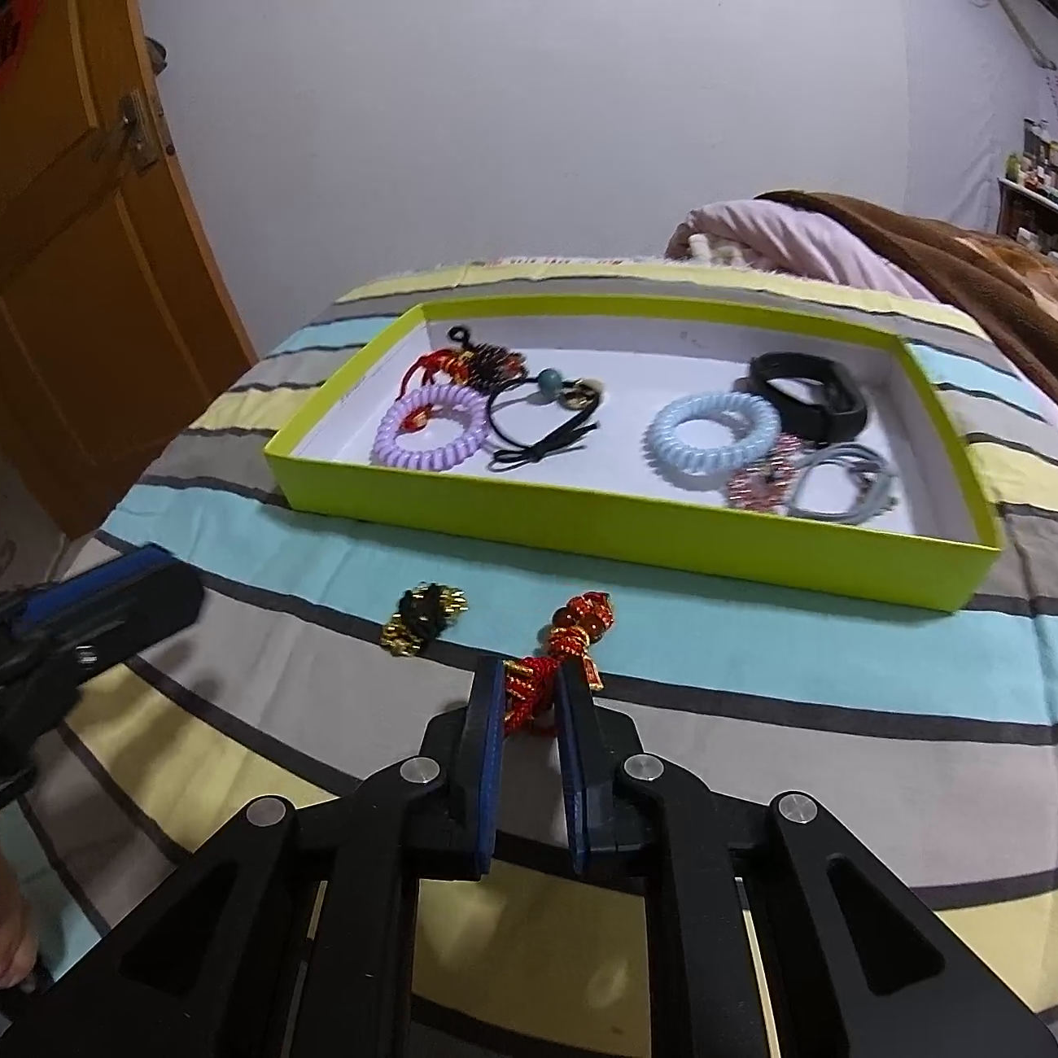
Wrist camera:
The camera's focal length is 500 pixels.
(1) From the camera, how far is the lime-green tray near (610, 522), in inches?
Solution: 5.9
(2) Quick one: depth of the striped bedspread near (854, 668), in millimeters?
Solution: 124
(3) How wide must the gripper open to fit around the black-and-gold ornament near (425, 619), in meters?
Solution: 0.017
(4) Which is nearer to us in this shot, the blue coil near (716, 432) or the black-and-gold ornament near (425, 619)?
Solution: black-and-gold ornament
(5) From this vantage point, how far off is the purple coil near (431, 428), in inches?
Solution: 9.2
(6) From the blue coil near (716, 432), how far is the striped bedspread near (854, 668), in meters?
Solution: 0.116
